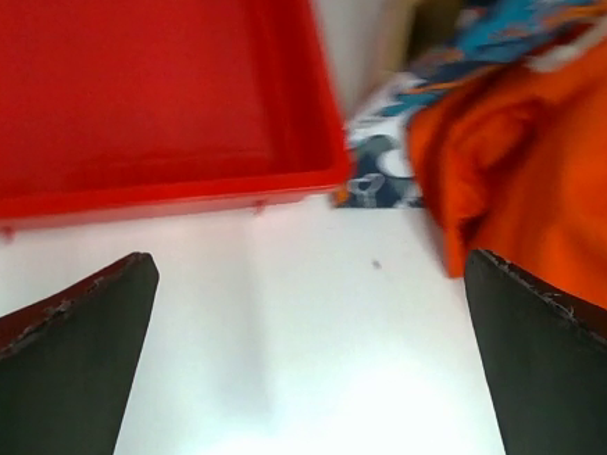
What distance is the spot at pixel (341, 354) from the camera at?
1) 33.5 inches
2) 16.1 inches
2
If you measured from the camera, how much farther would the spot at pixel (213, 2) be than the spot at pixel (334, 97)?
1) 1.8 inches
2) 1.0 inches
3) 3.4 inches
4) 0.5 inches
3
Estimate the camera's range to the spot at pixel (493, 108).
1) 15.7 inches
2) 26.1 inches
1
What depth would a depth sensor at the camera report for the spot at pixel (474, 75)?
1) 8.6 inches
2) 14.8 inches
2
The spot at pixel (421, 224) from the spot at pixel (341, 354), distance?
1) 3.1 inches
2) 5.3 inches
2
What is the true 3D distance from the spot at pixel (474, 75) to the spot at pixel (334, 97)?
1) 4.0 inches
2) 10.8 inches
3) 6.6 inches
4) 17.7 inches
1
